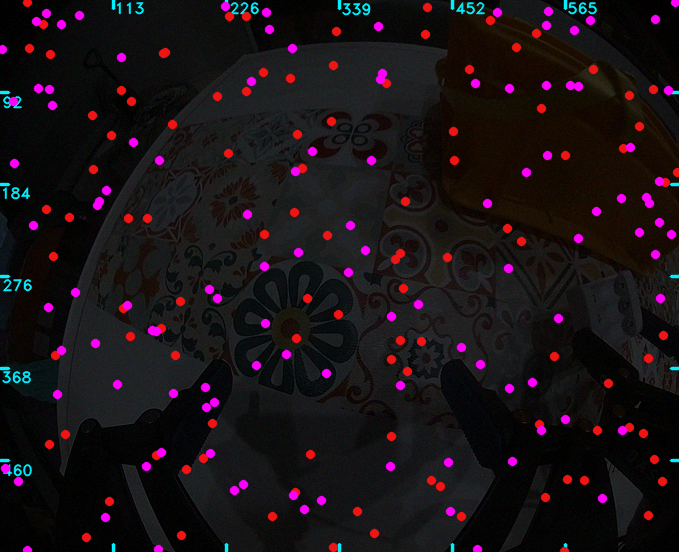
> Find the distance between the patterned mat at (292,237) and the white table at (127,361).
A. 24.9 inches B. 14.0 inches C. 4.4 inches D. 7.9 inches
D
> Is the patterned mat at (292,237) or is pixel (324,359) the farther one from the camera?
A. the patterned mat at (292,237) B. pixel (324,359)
A
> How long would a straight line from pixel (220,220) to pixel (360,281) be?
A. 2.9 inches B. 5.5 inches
B
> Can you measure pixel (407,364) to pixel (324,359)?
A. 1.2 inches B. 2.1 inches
B
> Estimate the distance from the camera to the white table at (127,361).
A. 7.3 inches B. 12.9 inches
A
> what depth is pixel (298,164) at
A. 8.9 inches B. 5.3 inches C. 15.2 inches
A
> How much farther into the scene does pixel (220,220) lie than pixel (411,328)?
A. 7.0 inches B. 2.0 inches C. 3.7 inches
B
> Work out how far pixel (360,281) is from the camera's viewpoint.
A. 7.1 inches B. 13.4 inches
A
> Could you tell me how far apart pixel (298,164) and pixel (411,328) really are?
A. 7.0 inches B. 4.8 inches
A
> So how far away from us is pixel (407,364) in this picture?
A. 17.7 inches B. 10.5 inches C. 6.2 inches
C
